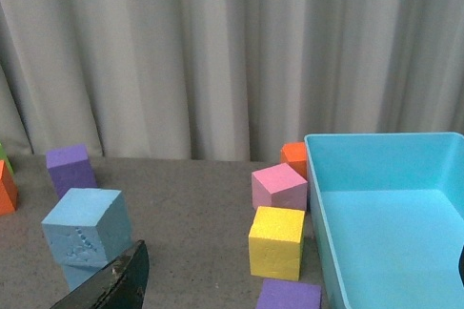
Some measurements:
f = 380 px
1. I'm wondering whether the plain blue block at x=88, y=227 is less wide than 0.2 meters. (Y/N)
Y
